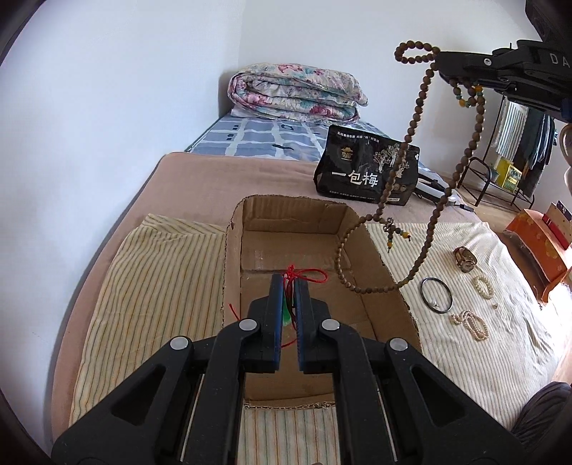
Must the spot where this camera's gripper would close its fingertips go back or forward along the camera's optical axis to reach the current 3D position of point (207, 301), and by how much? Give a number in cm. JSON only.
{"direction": "forward", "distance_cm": 10.4}

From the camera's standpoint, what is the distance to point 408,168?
0.447 m

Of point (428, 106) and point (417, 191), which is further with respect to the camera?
point (428, 106)

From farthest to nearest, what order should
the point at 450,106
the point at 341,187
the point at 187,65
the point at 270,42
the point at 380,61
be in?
the point at 450,106
the point at 380,61
the point at 270,42
the point at 187,65
the point at 341,187

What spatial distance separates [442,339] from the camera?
21.9 centimetres

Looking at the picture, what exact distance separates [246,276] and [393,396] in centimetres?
23.9

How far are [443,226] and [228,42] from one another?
4.202ft

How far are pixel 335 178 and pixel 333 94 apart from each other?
0.829 meters

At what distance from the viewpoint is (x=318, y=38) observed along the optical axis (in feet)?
3.691

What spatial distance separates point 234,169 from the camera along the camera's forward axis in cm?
50.7

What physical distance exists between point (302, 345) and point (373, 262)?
21.2cm

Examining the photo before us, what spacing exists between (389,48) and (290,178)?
1596 mm

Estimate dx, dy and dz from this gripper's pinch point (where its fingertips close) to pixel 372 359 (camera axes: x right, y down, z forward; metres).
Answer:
(0.030, 0.012, -0.067)

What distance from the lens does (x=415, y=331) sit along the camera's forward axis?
0.170m

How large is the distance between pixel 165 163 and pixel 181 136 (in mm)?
186

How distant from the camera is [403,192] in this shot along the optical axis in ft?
1.531

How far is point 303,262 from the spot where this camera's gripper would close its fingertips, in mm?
173

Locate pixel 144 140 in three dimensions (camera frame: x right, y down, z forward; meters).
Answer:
(-0.316, -0.189, 0.389)

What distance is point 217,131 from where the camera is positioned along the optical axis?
0.830m

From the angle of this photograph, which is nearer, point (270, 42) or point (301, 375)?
point (301, 375)

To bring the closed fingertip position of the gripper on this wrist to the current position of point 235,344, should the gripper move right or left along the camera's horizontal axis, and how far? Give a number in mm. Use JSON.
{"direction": "left", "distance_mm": 18}

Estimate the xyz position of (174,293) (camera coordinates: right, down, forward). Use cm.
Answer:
(-13.6, 8.1, 23.3)

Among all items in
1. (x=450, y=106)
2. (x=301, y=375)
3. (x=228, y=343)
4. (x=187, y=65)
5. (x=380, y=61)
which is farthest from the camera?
(x=450, y=106)

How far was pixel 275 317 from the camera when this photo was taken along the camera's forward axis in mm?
84

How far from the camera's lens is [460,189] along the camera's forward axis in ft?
5.410

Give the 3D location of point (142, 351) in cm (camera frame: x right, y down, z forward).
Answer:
(-15.5, 13.4, 16.9)

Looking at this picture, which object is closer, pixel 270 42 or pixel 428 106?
pixel 270 42
